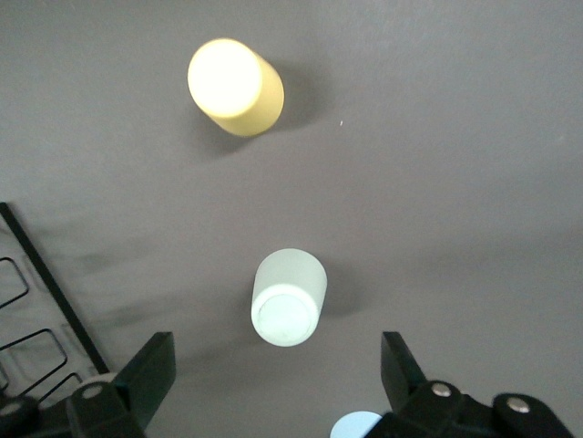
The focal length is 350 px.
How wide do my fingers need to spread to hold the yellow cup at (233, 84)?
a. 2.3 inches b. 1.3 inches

a.

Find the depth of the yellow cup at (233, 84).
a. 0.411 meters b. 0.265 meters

b.

